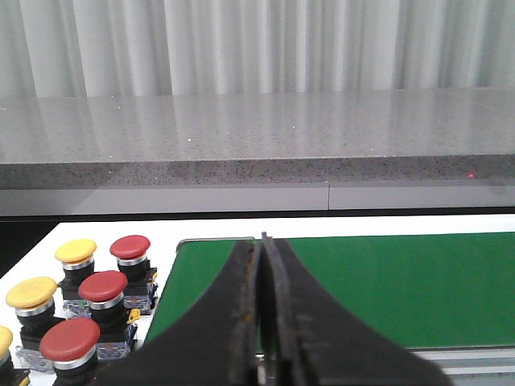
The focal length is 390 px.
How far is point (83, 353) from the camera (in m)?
0.27
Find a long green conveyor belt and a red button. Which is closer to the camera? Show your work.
Long green conveyor belt: pixel (387, 286), depth ≈ 32.6 cm
Red button: pixel (129, 246), depth ≈ 39.0 cm
Compare the depths: 32.6 < 39.0
Closer to the camera: long green conveyor belt
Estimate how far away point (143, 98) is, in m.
1.12
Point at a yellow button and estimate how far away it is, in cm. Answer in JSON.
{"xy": [76, 251], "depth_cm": 38.5}
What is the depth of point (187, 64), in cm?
107.5
